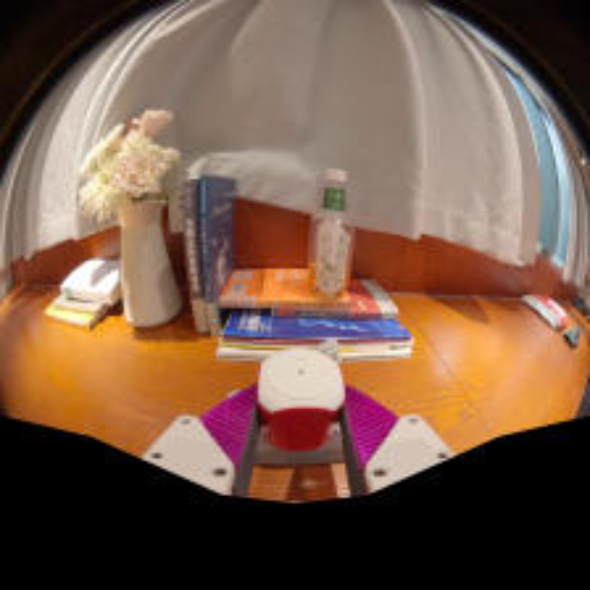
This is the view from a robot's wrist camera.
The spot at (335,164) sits 15.5 in from the camera.
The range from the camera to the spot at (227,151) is 15.6 in.
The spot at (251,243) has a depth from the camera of 18.3 in.
